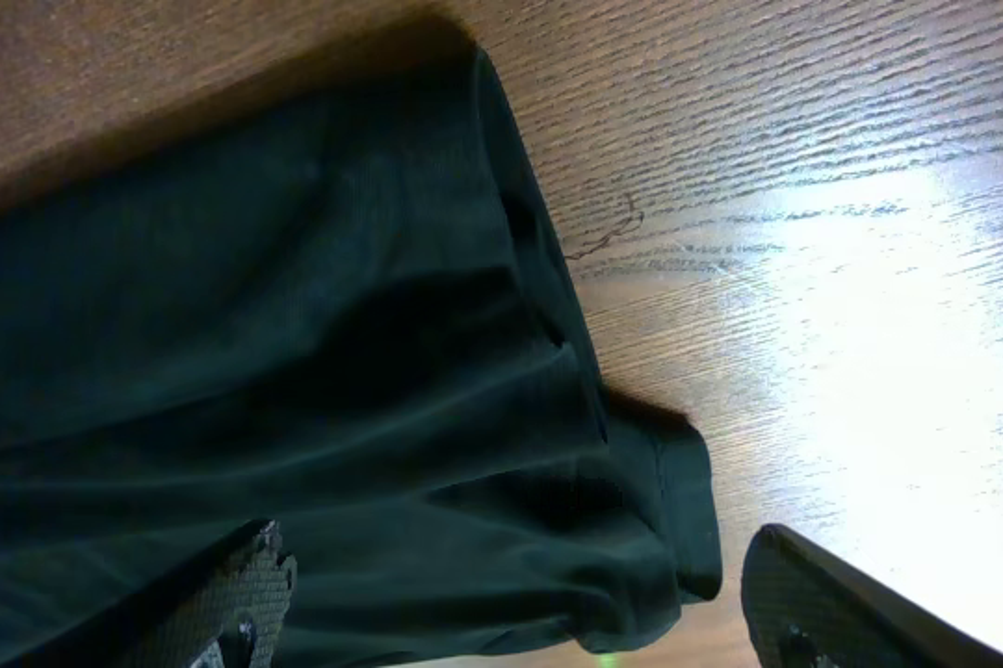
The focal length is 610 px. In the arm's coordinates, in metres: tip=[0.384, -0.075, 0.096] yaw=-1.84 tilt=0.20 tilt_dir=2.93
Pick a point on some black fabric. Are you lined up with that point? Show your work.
Black fabric: at (257, 333)
Where the gripper would land: (513, 272)
Error right in the picture: about -0.077 m
Error up in the picture: about -0.022 m
Picture right, in the arm's axes = (cos(yaw), sin(yaw)) = (cos(-1.84), sin(-1.84)) = (-0.266, -0.964)
Picture up, in the arm's axes = (-sin(yaw), cos(yaw)) = (0.964, -0.266)
Move = error right * picture right + error up * picture up = -0.077 * (-0.266, -0.964) + (-0.022) * (0.964, -0.266) = (-0.001, 0.080) m
Goal = tip + move = (0.384, -0.075) + (-0.001, 0.080) = (0.383, 0.005) m
Distance to move = sqrt((-0.001)^2 + 0.080^2) = 0.080 m
Lined up (within 0.02 m)? 0.080 >= 0.02, so no
